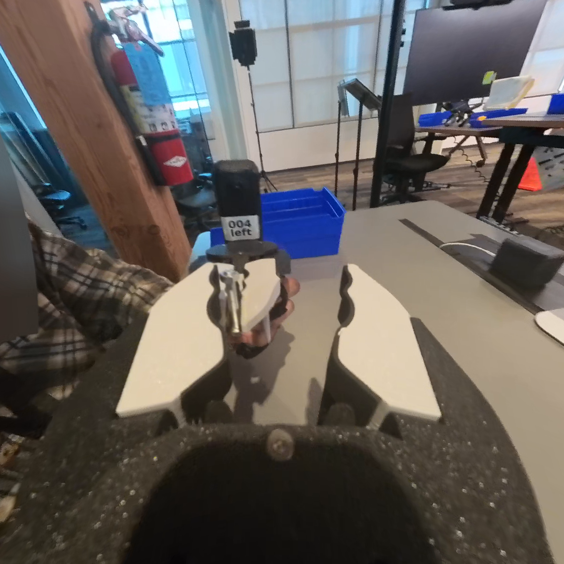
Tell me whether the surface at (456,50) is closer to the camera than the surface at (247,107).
Yep
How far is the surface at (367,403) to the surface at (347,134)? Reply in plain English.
Just about 554.1 centimetres.
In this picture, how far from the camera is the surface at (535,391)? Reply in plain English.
Its depth is about 26.3 centimetres.
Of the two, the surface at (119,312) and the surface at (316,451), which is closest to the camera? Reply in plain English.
The surface at (316,451) is the nearer one.
